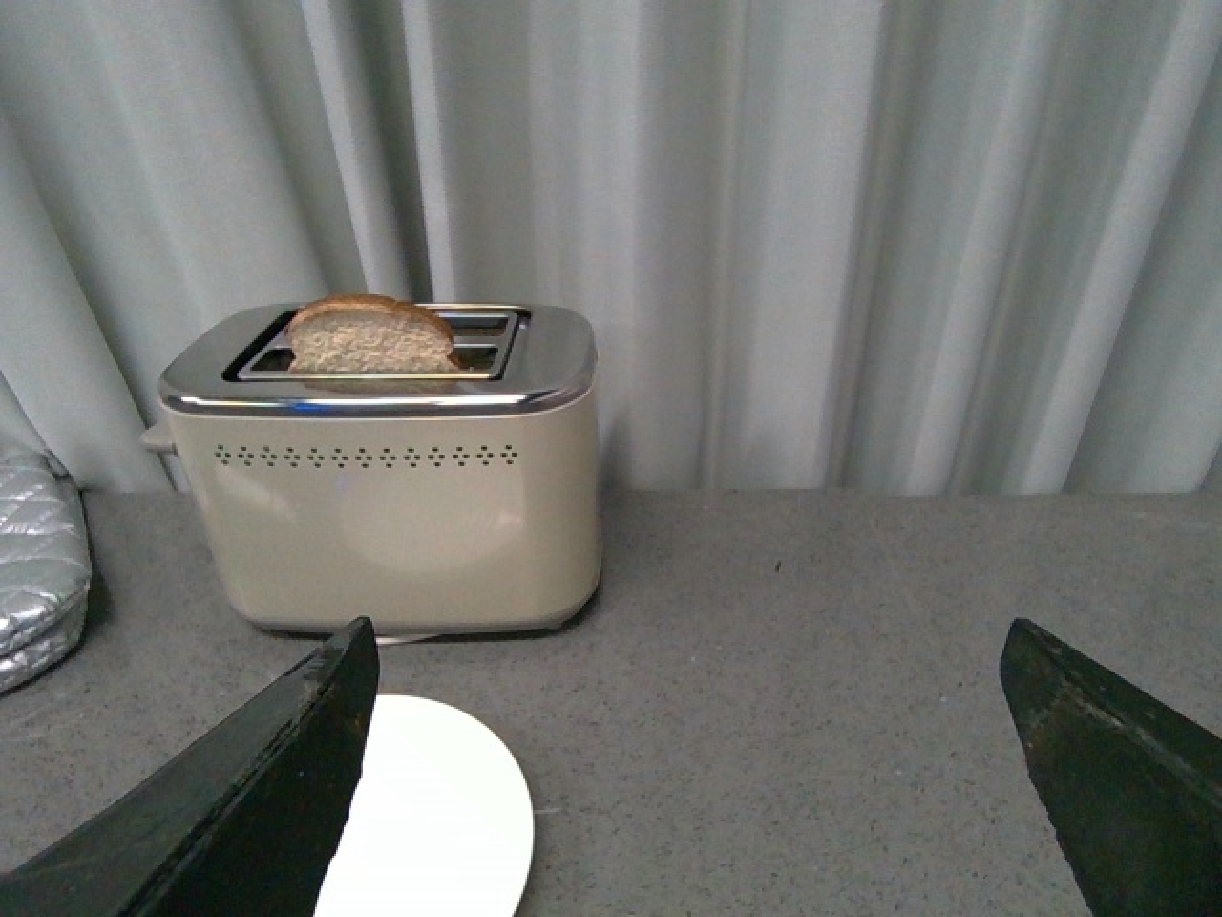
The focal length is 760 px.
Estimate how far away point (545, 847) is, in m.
0.38
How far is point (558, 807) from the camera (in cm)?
40.0
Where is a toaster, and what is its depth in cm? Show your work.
Position in the image: (390, 505)
Edge pixels: (188, 474), (598, 469)
Apparent span = √((598 - 188)² + (474 - 469)²) = 410 px
Real span ≈ 24.0 cm
Distance from the camera = focal length · real span / apparent span = 760 · 24.0 / 410 = 44.5 cm
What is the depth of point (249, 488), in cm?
43.7
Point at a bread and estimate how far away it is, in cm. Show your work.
Position in the image: (371, 335)
Edge pixels: (285, 336), (453, 336)
Apparent span = 453 - 285 = 168 px
Real span ≈ 9.3 cm
Distance from the camera = focal length · real span / apparent span = 760 · 9.3 / 168 = 42.1 cm
